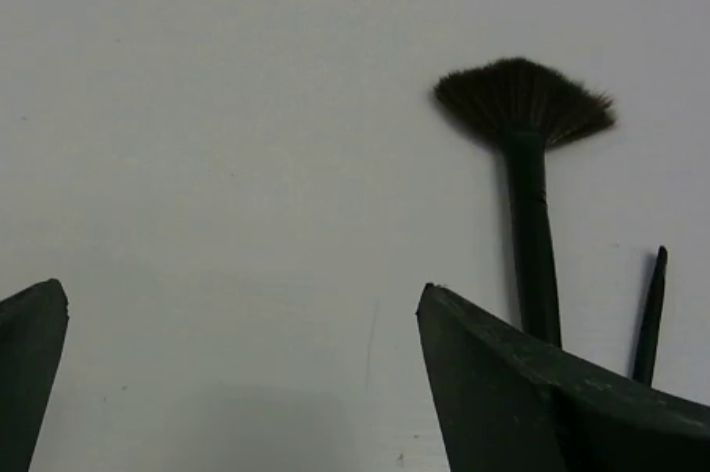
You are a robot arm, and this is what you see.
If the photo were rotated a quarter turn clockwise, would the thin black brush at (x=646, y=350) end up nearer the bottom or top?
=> bottom
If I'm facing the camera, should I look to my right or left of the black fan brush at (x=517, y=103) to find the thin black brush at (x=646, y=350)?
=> left
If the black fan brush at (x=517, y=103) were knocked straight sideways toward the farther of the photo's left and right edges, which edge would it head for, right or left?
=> left
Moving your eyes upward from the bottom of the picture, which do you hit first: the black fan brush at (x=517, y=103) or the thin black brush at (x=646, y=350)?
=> the thin black brush
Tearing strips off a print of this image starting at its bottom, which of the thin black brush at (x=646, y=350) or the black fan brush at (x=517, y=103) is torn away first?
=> the thin black brush
